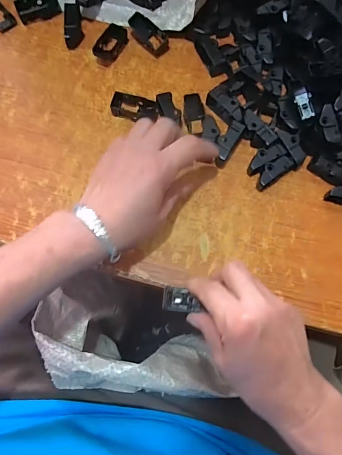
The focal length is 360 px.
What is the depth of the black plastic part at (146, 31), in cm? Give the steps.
Edge pixels: (129, 18), (167, 50)
True span ~ 6.0 cm
Apparent span = sqrt((167 - 129)**2 + (50 - 18)**2) = 50 px
Depth = focal length * true span / apparent span = 360 * 6.0 / 50 = 43.2 cm
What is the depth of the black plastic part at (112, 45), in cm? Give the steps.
Edge pixels: (123, 27), (99, 59)
True span ~ 4.8 cm
Apparent span = sqrt((123 - 99)**2 + (59 - 27)**2) = 40 px
Depth = focal length * true span / apparent span = 360 * 4.8 / 40 = 43.2 cm
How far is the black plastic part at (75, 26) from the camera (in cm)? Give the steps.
Edge pixels: (68, 3), (74, 49)
True span ~ 5.6 cm
Apparent span = sqrt((74 - 68)**2 + (49 - 3)**2) = 46 px
Depth = focal length * true span / apparent span = 360 * 5.6 / 46 = 43.8 cm
